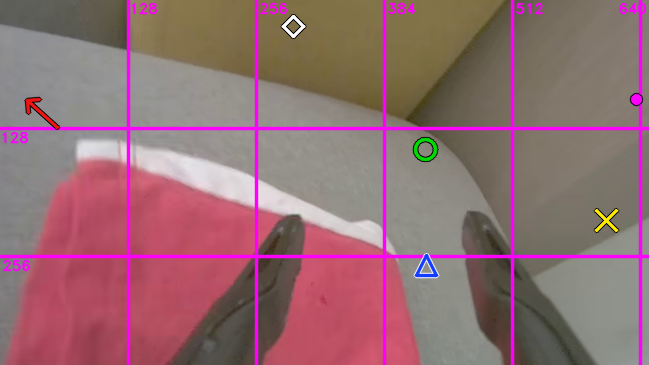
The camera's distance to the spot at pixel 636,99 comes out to 278 mm.
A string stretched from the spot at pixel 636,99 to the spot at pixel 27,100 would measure 387 mm.
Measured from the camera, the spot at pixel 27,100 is 200 mm away.
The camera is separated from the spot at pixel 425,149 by 335 mm.
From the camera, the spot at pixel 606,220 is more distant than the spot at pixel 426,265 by 161 mm.
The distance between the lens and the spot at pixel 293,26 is 340 mm.
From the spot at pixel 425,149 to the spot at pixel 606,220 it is 253 mm.
